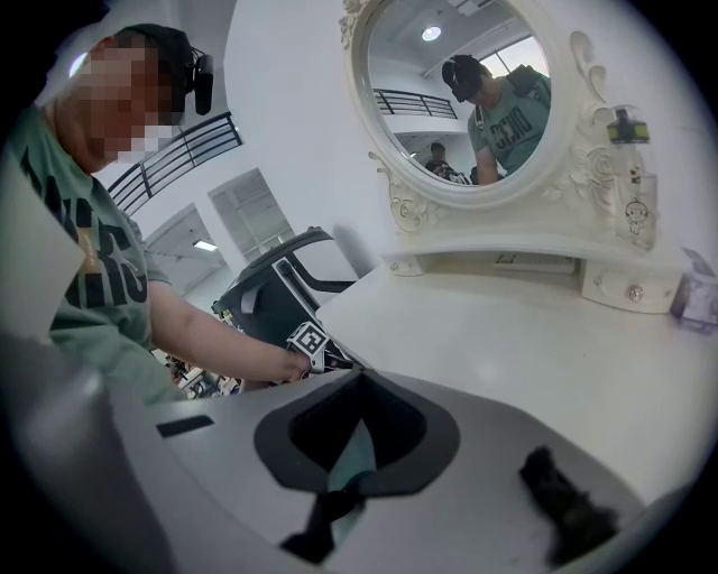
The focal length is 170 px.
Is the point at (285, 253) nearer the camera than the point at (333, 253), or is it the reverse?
point at (285, 253)
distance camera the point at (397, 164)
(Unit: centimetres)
43.1
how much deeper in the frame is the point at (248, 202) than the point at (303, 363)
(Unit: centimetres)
238.3
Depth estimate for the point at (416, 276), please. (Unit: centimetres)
51.4
